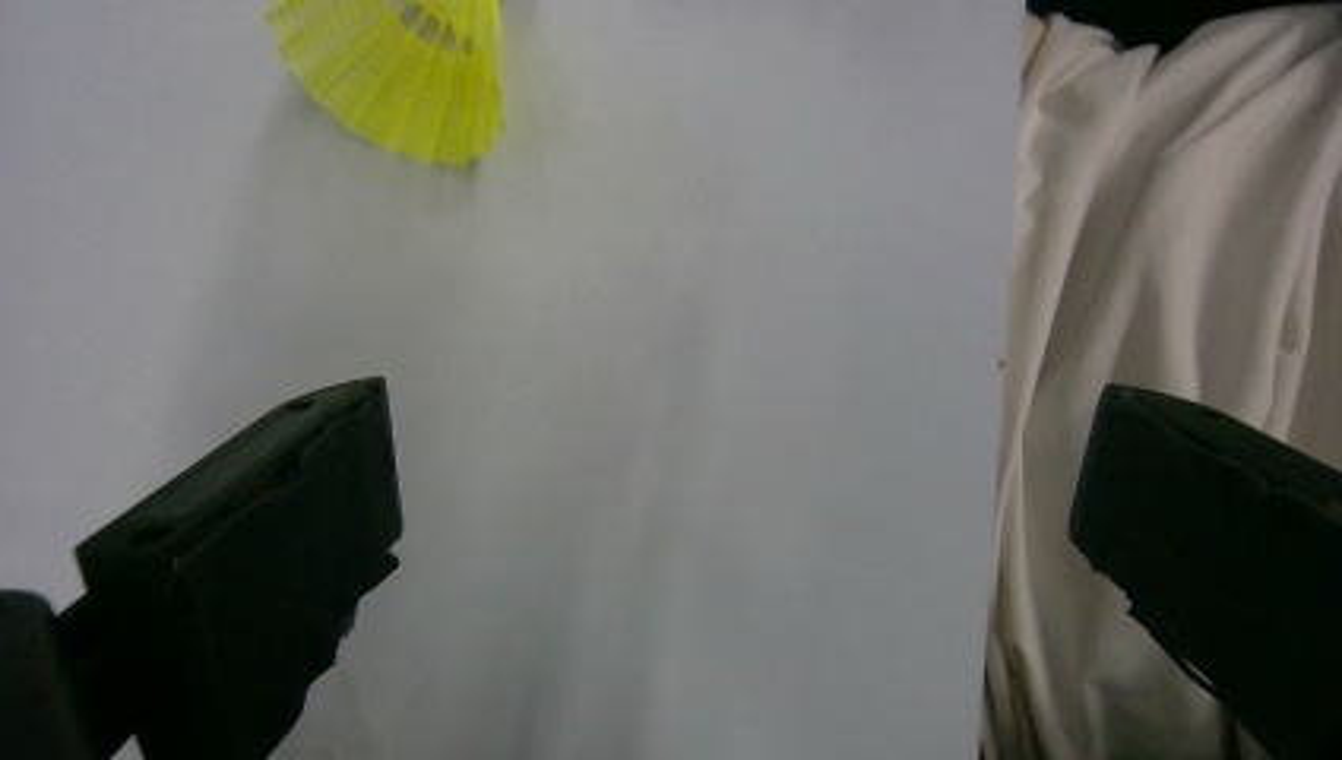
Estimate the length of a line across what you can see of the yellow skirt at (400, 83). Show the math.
Physical size ≈ 5.7 cm
Opposite edges: (302, 83), (501, 83)
Size in pixels = 501 − 302 = 199 px
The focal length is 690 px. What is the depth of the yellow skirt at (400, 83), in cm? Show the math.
Distance from the camera = focal length × physical size / size in pixels = 690 × 5.7 / 199 = 19.8 cm
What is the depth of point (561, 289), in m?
0.217
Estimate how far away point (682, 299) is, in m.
0.221
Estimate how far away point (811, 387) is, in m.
0.223
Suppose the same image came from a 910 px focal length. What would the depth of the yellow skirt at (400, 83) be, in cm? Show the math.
Distance from the camera = focal length × physical size / size in pixels = 910 × 5.7 / 199 = 26.1 cm
